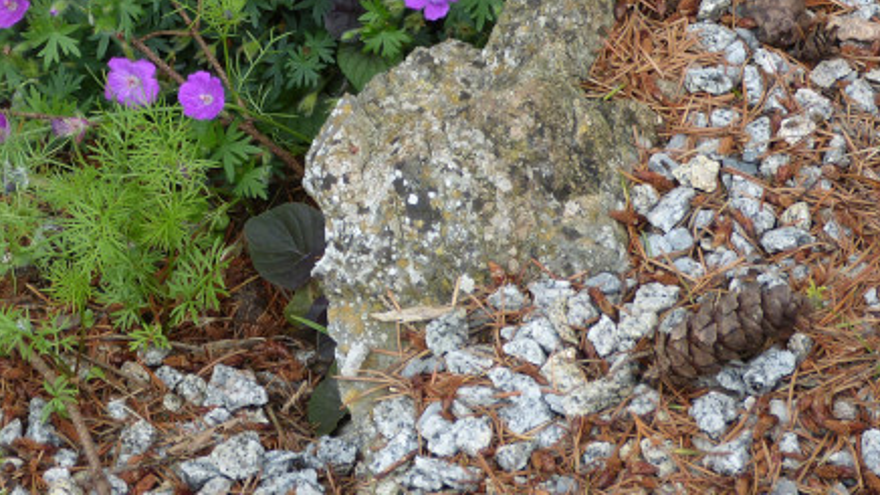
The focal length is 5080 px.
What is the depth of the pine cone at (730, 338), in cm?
260.0
